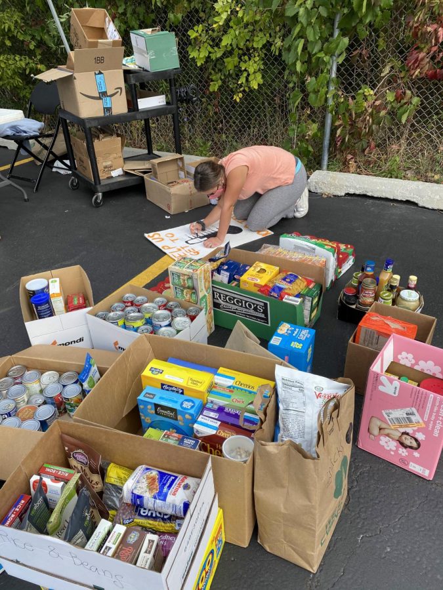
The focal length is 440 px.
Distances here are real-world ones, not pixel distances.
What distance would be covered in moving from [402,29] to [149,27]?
11.6 feet

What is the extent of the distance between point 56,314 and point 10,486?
143 centimetres

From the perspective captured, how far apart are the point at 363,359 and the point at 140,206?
351 centimetres

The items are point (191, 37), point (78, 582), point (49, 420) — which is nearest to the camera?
point (78, 582)

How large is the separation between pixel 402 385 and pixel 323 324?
1.26m

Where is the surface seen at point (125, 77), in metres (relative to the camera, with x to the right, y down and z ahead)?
(-1.10, -2.48, 5.04)

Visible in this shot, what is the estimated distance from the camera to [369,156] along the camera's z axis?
552 centimetres

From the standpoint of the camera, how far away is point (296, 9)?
14.7 feet

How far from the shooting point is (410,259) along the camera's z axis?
3871 millimetres

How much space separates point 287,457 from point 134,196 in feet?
14.7

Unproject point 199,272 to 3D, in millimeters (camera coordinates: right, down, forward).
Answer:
(-139, -145, 2840)

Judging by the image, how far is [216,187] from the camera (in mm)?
3660

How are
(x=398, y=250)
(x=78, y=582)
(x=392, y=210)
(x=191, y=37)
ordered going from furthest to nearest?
(x=191, y=37) > (x=392, y=210) > (x=398, y=250) > (x=78, y=582)

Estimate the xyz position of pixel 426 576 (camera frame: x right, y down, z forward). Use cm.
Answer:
(82, 113, 177)

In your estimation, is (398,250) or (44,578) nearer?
(44,578)

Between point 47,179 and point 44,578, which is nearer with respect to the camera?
point 44,578

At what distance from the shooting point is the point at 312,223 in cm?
460

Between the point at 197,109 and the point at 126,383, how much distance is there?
5487 millimetres

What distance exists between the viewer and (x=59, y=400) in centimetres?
226

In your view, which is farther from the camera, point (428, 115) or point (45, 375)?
point (428, 115)

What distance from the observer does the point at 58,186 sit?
5812 mm

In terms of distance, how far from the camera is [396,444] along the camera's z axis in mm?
2141

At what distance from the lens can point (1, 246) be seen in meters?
4.48
